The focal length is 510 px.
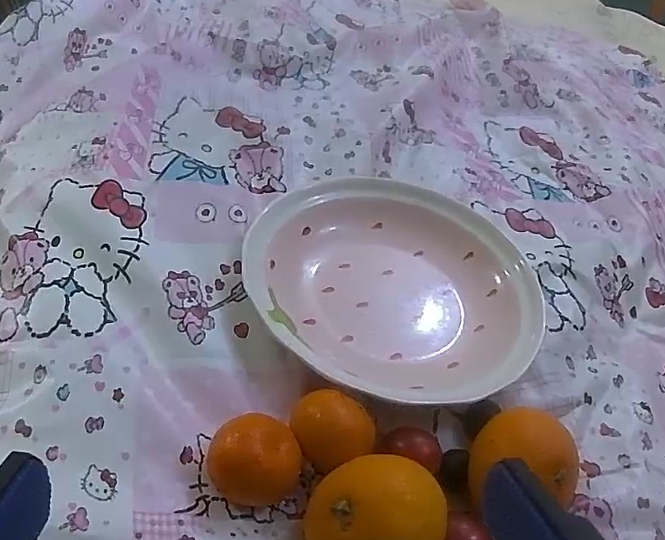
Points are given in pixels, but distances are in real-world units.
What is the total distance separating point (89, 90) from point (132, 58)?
0.226 ft

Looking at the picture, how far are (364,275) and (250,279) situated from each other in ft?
0.295

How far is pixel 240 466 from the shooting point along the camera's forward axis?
0.205 meters

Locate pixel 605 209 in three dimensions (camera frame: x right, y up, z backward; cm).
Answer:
(26.6, 6.3, -44.7)

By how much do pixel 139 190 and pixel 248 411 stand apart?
0.585 ft

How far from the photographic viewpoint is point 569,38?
875mm

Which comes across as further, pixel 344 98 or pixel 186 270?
pixel 344 98

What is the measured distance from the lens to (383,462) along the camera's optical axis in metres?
0.208

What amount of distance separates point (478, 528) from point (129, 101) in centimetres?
41.7

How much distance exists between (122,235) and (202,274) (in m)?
0.057

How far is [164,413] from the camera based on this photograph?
0.234 m

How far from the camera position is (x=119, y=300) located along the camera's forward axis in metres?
0.277

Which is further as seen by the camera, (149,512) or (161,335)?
(161,335)

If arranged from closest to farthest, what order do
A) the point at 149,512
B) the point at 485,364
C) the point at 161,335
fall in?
the point at 149,512
the point at 161,335
the point at 485,364

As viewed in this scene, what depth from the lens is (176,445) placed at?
0.739ft

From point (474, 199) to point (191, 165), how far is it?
0.234 m

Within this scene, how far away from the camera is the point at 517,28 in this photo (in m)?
0.836

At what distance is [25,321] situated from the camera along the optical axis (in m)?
0.241

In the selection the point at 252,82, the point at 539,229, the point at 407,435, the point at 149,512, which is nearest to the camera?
the point at 149,512

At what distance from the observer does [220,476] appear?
0.205 meters

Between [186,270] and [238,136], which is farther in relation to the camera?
[238,136]

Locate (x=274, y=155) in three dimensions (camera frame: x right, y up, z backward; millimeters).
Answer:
(-45, 93, -405)

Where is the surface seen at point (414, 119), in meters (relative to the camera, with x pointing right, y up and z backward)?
(0.085, 0.151, -0.498)
